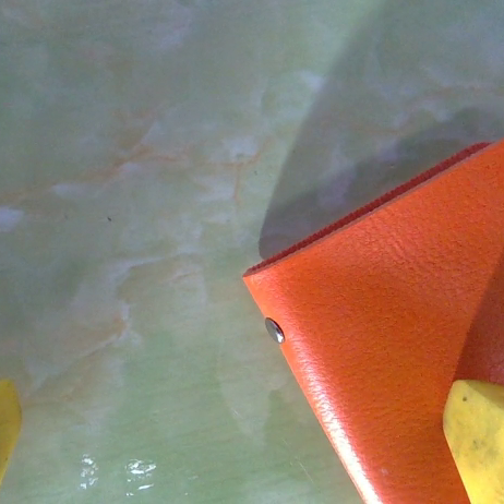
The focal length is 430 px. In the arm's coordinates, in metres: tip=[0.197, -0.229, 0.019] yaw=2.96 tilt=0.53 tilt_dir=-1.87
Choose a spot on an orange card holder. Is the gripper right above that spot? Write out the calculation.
Orange card holder: at (442, 283)
Going straight down, the gripper lands at: (228, 365)
Error right in the image: about 0.043 m
Error up in the image: about 0.021 m
Image right, in the arm's axes = (cos(yaw), sin(yaw)) = (cos(2.96), sin(2.96)) = (-0.984, 0.181)
Image up, in the arm's axes = (-sin(yaw), cos(yaw)) = (-0.181, -0.984)
Move = error right * image right + error up * image up = 0.043 * (-0.984, 0.181) + 0.021 * (-0.181, -0.984) = (-0.046, -0.013) m
Goal = tip + move = (0.197, -0.229) + (-0.046, -0.013) = (0.151, -0.242) m
Distance to move = sqrt((-0.046)^2 + (-0.013)^2) = 0.048 m
Lined up (within 0.02 m)? 0.048 >= 0.02, so no
